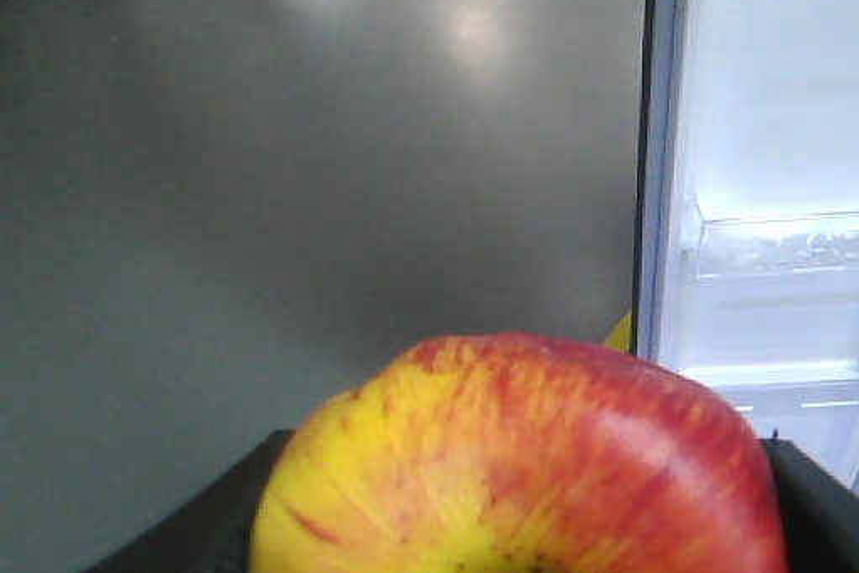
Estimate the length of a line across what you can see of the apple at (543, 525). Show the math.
Actual span: about 5.9 cm
Endpoints: (254, 525), (779, 525)
Span in the image = 779 - 254 = 525 px
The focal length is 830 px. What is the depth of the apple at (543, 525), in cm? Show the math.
Depth = focal length * actual span / span in the image = 830 * 5.9 / 525 = 9.3 cm
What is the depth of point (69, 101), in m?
2.534
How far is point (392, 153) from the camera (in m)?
2.242
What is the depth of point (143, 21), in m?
2.896
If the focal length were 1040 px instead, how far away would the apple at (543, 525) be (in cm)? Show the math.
Depth = focal length * actual span / span in the image = 1040 * 5.9 / 525 = 11.7 cm
